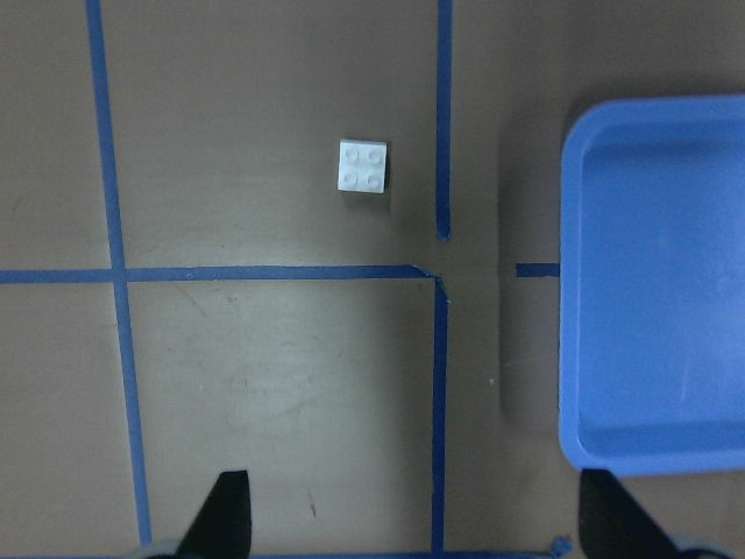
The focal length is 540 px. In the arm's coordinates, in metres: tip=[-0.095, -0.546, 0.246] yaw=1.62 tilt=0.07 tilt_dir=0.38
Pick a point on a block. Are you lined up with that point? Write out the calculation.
Block: pixel (361, 157)
Where the gripper would land: (386, 299)
Offset right in the image ~ -0.016 m
Offset up in the image ~ 0.105 m
Image right, in the arm's axes = (cos(yaw), sin(yaw)) = (cos(1.62), sin(1.62)) = (-0.049, 0.999)
Image up, in the arm's axes = (-sin(yaw), cos(yaw)) = (-0.999, -0.049)
Move = offset right * image right + offset up * image up = -0.016 * (-0.049, 0.999) + 0.105 * (-0.999, -0.049) = (-0.104, -0.021) m
Target = tip + move = (-0.095, -0.546) + (-0.104, -0.021) = (-0.199, -0.567) m
Length of the move = sqrt((-0.104)**2 + (-0.021)**2) = 0.106 m
Lined up (within 0.02 m)? 0.106 >= 0.02, so no
